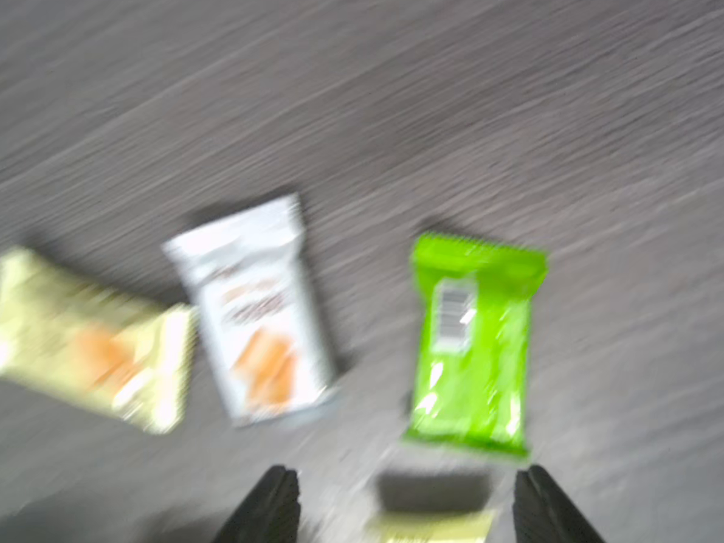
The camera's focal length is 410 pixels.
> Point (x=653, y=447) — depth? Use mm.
163
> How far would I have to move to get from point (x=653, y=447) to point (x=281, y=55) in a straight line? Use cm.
22.4
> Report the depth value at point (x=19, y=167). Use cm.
21.7
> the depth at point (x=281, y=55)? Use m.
0.178
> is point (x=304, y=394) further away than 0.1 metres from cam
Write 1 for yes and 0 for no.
1
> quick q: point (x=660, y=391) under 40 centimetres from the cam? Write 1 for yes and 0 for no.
1
